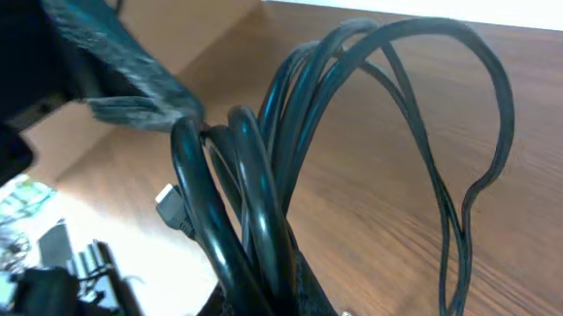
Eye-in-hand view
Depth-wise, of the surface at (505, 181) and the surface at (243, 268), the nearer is the surface at (243, 268).
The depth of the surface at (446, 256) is 14 inches.
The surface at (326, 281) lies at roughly 15 inches from the camera.
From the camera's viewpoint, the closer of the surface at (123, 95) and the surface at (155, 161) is the surface at (123, 95).
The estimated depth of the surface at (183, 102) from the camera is 5 inches.
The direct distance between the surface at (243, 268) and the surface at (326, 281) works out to 14 inches.
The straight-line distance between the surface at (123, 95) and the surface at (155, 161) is 23 inches.
